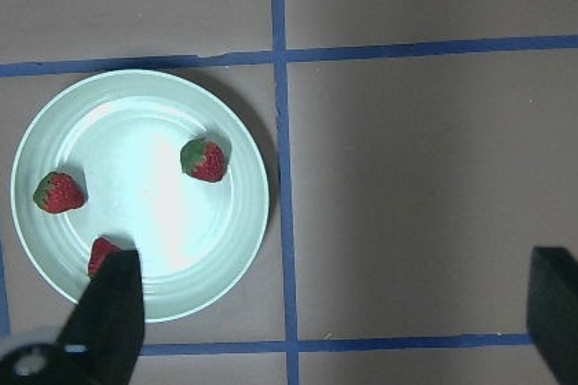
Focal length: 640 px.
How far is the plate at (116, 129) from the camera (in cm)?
49.1
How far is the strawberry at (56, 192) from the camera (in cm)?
48.4
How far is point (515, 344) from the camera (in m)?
0.52
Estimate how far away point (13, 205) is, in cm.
49.2
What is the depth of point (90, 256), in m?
0.52
